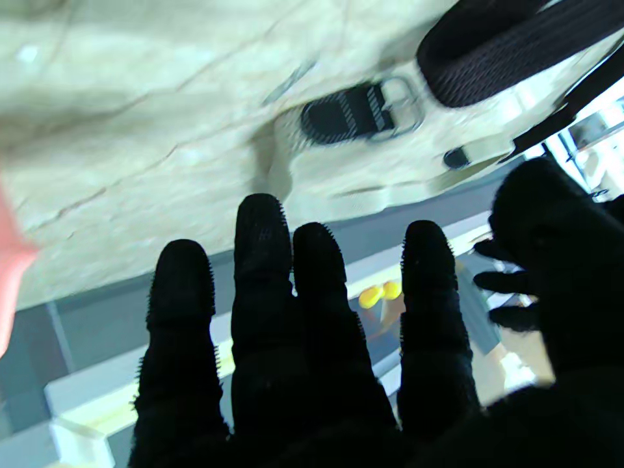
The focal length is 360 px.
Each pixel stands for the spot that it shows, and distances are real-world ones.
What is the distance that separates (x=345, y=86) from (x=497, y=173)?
0.97m

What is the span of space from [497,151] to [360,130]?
41.9 cm

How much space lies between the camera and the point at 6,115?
149 mm

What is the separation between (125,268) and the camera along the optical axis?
398 mm

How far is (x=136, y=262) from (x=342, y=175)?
246 mm

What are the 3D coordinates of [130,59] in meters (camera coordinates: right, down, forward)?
(-0.072, -0.070, 0.147)

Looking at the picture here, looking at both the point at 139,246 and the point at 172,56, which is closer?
the point at 172,56

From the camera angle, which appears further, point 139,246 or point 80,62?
point 139,246

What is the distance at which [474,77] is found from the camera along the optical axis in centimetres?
19.1

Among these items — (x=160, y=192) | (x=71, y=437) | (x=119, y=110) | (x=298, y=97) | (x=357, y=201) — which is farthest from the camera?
(x=357, y=201)

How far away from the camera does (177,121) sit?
0.20 metres

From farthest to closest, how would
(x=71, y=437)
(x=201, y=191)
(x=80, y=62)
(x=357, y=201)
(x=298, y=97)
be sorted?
(x=357, y=201) → (x=71, y=437) → (x=201, y=191) → (x=298, y=97) → (x=80, y=62)

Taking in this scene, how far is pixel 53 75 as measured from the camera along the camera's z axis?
0.460ft

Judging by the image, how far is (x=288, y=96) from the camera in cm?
21.5

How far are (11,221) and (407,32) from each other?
21.3 cm

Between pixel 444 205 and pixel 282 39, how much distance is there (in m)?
0.73

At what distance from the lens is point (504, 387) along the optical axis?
1.978 ft

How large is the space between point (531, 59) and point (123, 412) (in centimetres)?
46.3

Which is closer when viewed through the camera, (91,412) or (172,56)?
(172,56)

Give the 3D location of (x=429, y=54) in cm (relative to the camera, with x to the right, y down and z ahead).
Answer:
(6.8, -10.4, 19.9)

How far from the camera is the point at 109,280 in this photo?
414 millimetres

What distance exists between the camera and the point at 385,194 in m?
0.56

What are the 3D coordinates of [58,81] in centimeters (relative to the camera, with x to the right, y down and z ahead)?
(-9.7, -5.9, 14.3)
